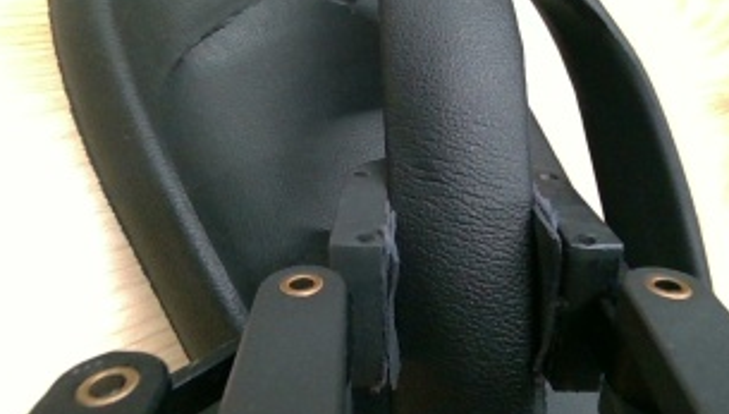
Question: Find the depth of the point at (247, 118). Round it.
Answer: about 4in

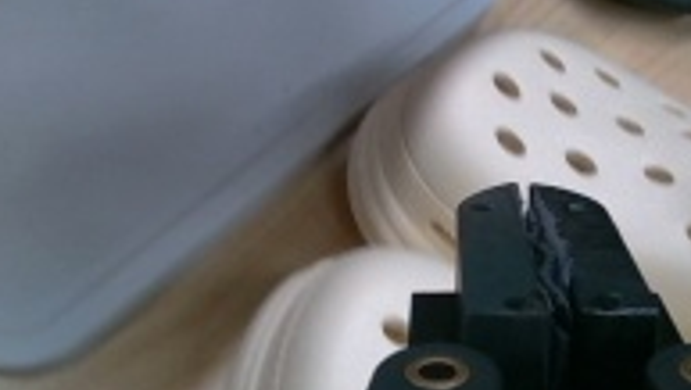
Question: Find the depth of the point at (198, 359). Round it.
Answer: about 9in

